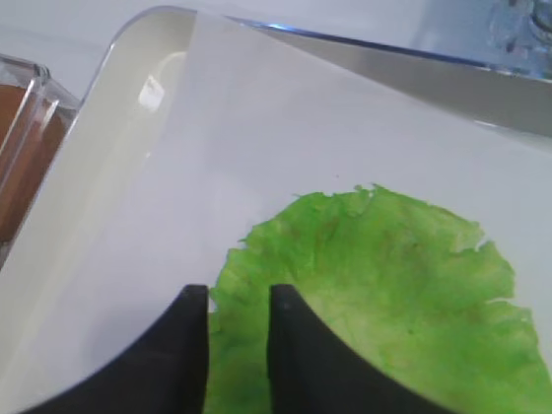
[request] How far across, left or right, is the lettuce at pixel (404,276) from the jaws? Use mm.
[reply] 50 millimeters to the right
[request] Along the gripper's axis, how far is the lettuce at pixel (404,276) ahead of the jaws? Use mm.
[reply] 24 millimeters
